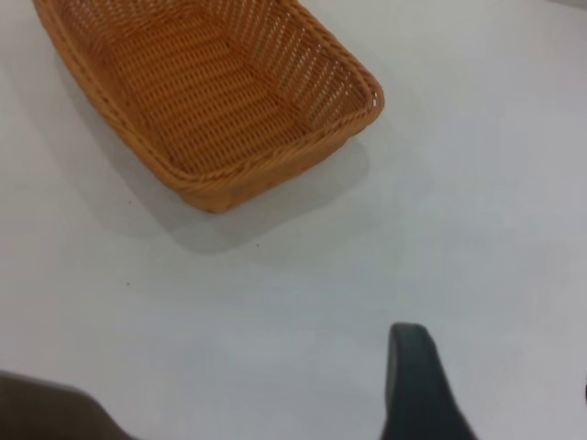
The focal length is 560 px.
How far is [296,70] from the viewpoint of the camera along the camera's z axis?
53.7 cm

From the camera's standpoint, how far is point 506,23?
0.652 metres

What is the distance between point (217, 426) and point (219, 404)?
1.5 cm

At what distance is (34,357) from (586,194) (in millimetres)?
501

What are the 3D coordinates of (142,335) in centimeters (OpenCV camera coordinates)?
(-11.2, 8.5, 42.9)

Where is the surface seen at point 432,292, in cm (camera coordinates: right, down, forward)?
(12.0, 5.7, 46.8)

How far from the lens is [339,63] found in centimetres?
49.0

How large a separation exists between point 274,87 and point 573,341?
353 millimetres

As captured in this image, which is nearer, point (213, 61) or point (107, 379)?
point (107, 379)

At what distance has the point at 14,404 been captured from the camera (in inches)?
15.64

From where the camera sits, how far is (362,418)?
0.412 metres

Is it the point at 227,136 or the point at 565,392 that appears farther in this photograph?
the point at 227,136

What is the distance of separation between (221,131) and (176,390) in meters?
0.243

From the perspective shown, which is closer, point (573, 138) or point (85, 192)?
point (85, 192)

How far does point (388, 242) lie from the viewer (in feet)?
1.606

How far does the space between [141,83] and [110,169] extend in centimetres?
10.0

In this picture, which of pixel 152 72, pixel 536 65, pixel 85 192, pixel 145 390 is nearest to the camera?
pixel 145 390

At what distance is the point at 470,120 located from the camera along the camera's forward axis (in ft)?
1.872

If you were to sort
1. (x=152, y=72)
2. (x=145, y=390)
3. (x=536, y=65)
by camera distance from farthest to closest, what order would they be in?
(x=536, y=65)
(x=152, y=72)
(x=145, y=390)

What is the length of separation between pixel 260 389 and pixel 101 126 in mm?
286

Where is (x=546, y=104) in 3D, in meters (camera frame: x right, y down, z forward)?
(0.270, -0.126, 0.590)

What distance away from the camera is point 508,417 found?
0.422 metres

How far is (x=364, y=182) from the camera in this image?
520 millimetres
